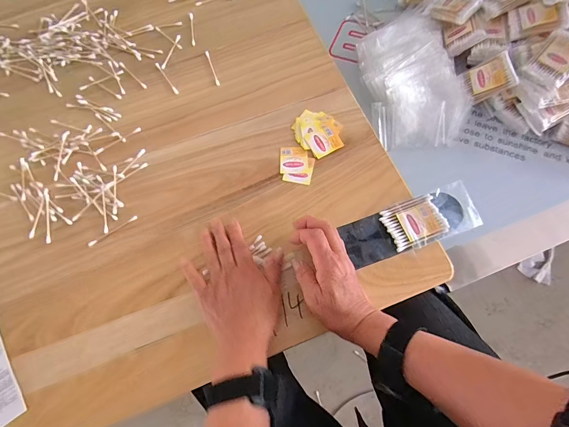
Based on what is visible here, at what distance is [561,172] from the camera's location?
0.50m

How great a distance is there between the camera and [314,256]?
36.4 centimetres

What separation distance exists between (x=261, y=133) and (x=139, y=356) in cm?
33.6

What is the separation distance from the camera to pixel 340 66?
592 millimetres

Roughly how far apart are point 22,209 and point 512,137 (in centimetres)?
74.0

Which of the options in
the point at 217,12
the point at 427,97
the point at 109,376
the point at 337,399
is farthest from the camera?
the point at 337,399

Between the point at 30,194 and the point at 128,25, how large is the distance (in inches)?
12.79

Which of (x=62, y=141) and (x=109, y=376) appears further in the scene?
(x=62, y=141)

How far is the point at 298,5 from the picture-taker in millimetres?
564

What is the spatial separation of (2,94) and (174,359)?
1.659 ft

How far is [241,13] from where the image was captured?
0.56 metres

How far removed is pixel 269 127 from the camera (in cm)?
49.2

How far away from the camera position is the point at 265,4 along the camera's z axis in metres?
0.57

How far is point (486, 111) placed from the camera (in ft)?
1.75

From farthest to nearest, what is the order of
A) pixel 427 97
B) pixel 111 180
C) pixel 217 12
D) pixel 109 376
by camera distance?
pixel 217 12 > pixel 427 97 > pixel 111 180 > pixel 109 376

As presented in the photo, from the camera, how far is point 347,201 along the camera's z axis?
442mm

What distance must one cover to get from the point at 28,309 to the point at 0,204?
15.7cm

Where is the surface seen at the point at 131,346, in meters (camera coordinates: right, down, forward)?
(-0.184, 0.160, 0.396)

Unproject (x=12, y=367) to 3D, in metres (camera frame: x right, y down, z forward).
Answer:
(-0.323, 0.184, 0.391)

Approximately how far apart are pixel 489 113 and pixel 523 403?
1.485 ft

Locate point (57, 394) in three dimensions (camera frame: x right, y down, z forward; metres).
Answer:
(-0.263, 0.210, 0.382)

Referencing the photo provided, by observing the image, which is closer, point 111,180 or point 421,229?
point 421,229

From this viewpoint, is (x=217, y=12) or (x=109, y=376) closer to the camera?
(x=109, y=376)
